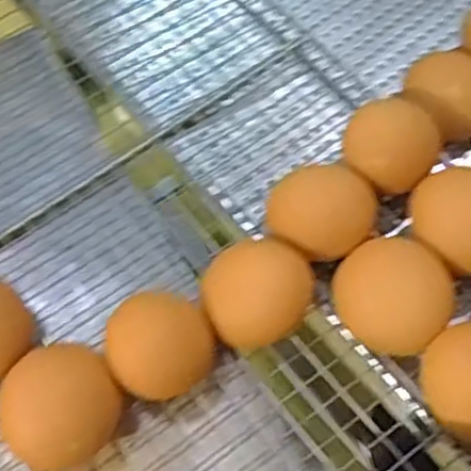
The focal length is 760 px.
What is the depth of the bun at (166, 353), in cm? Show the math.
Endpoints: (104, 346), (216, 346)
Actual size: about 7.9 cm
Apparent size = 216 - 104 = 112 px
Depth = focal length * actual size / apparent size = 760 * 7.9 / 112 = 53.6 cm
